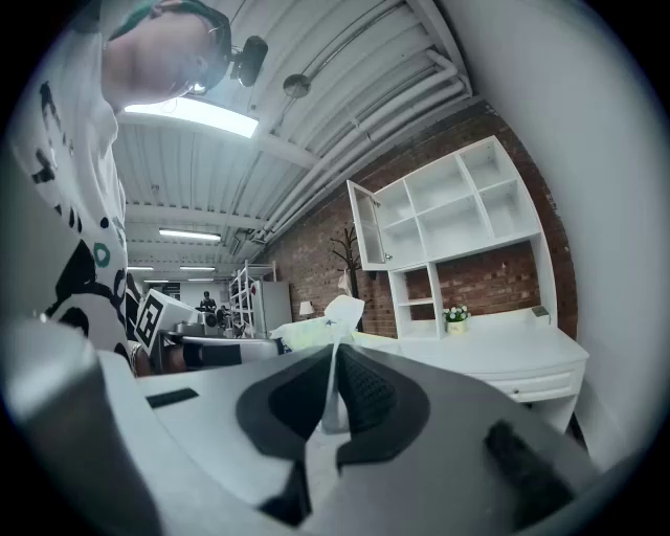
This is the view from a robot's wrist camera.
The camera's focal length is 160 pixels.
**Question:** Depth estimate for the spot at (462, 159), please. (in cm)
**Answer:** around 76.3 cm

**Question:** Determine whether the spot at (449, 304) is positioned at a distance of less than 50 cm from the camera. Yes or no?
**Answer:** no

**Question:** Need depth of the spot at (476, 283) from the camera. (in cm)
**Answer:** around 92.5 cm

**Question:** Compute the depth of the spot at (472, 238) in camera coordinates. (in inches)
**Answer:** around 35.5 in

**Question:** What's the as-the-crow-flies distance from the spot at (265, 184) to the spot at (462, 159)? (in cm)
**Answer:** around 250.1 cm

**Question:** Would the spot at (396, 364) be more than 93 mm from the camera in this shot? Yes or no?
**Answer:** no

